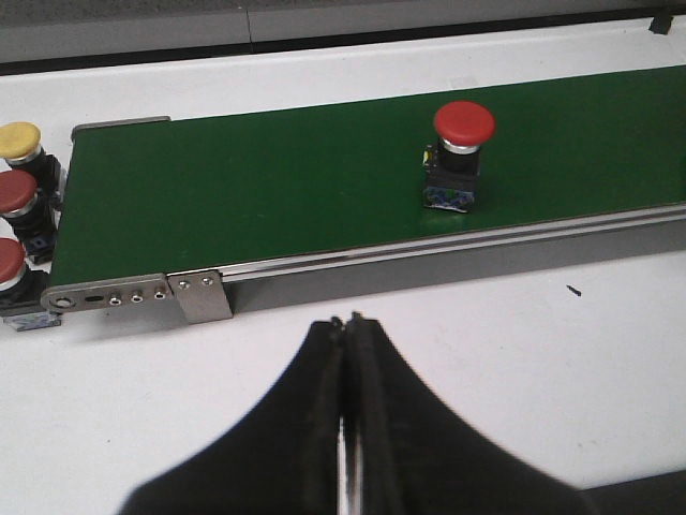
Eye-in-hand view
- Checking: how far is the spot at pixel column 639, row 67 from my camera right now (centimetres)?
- Around 59.0 cm.
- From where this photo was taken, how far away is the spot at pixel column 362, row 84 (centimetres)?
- Around 57.0 cm.
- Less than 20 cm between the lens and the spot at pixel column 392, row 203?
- No.
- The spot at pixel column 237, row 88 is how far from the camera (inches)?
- Around 22.1 in.
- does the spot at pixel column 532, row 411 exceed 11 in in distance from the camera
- Yes.
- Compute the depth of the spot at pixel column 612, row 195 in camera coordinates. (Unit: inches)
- Around 15.4 in.
